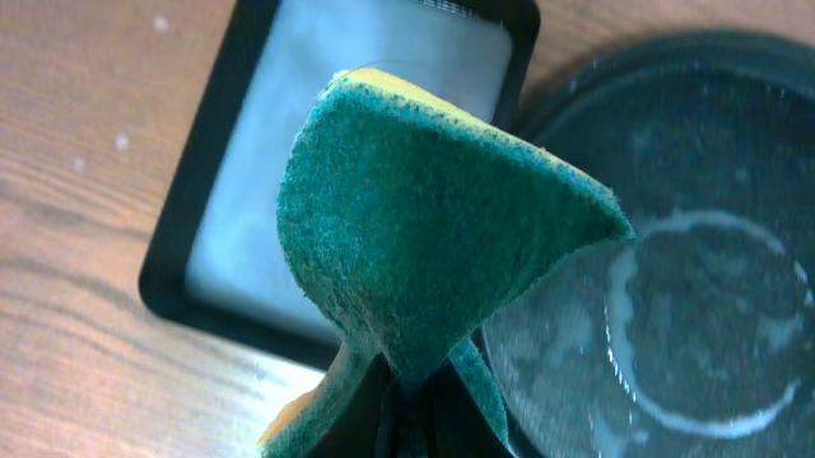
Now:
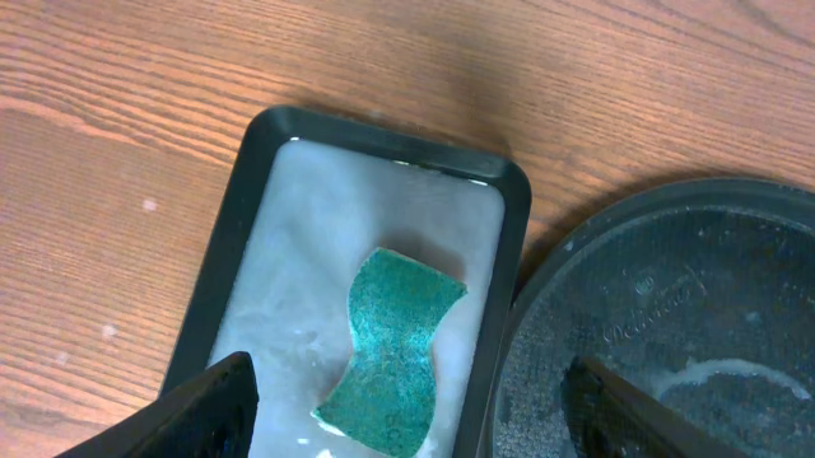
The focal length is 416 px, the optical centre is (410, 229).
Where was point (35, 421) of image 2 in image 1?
[57, 219]
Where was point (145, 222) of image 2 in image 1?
[158, 40]
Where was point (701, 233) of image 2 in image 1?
[705, 90]
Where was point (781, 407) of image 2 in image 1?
[754, 259]
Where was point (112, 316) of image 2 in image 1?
[125, 129]
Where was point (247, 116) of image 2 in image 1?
out of view
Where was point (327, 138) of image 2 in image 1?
out of view
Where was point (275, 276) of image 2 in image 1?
[283, 101]
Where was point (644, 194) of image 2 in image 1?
[654, 46]
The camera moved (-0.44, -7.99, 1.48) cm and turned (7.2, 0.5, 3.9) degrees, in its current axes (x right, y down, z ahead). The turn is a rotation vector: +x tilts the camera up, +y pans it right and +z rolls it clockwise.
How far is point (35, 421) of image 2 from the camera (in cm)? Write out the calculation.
Same point in image 1: (57, 219)
Lens distortion: small
With the camera's turn undone = (57, 219) rotated by (-7.2, -0.5, -3.9) degrees = (50, 296)
Disparity in y = 296 - 421 = -125 px
Pixels from centre = 296 - 229 = 67 px
Depth = (focal length × move down - pixels from centre × move ahead) / disparity = (416 × (-7.99) - 67 × 1.48) / (-125) = (-3323.84 - 99.16) / (-125) = -3423 / (-125) = 27.4 cm
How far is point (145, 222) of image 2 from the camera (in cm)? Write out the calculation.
Same point in image 1: (158, 40)
Lens distortion: small
With the camera's turn undone = (158, 40) rotated by (-7.2, -0.5, -3.9) degrees = (154, 116)
Disparity in y = 116 - 222 = -106 px
Pixels from centre = 116 - 229 = -113 px
Depth = (focal length × move down - pixels from centre × move ahead) / disparity = (416 × (-7.99) - (-113) × 1.48) / (-106) = (-3323.84 - (-167.24)) / (-106) = -3156.6 / (-106) = 29.8 cm
